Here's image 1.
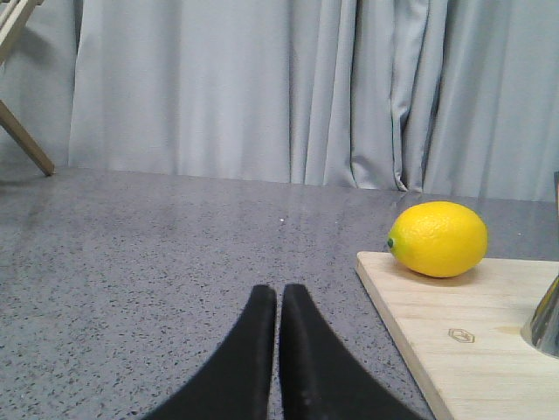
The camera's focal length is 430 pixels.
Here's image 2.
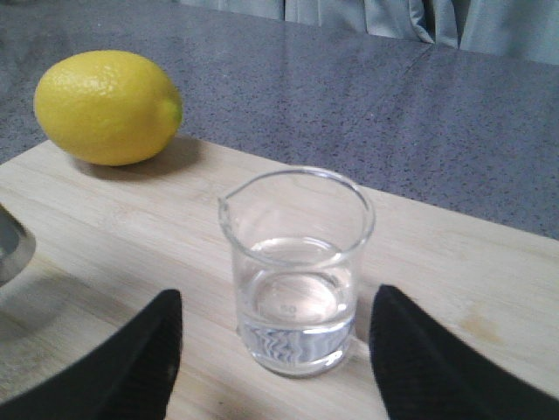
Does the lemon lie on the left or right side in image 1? Right
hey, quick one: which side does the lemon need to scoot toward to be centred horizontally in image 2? Right
